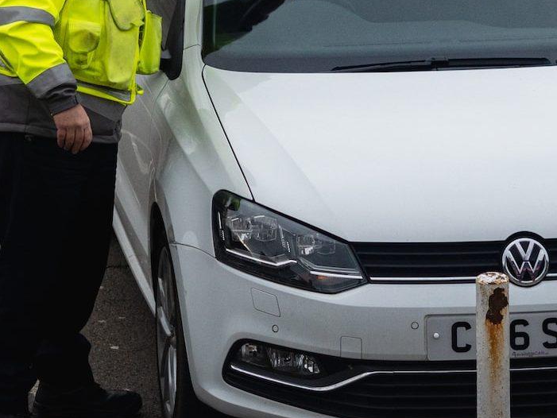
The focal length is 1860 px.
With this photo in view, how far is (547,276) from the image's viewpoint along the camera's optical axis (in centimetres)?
492

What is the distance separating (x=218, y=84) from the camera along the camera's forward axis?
573 cm

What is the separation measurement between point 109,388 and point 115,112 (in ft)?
3.54

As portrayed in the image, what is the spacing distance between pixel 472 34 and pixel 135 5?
3.78 feet

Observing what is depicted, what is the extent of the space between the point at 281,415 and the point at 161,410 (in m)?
0.78

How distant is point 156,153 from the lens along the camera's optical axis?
19.1 feet

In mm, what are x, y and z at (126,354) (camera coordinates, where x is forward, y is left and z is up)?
(6431, 521, -501)

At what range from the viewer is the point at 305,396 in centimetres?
508

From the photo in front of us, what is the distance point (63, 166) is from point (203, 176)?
17.3 inches

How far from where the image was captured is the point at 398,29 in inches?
235

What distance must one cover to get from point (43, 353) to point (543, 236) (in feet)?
5.73

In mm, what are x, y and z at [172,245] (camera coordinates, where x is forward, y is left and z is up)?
(5361, 303, -104)

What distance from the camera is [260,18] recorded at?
6.01m

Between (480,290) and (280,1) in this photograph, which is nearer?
(480,290)

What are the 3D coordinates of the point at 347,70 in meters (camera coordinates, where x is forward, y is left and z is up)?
(5.74, -0.21, 0.43)

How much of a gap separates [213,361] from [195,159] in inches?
24.4

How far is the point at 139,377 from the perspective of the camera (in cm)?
624

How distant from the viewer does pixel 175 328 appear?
5460mm

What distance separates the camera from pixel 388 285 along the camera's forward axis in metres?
4.93
